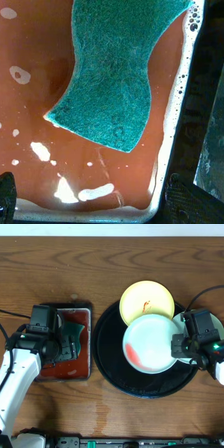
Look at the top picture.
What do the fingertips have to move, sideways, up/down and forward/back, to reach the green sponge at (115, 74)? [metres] Right: 0.017 meters, up: 0.036 meters and forward: 0.059 meters.
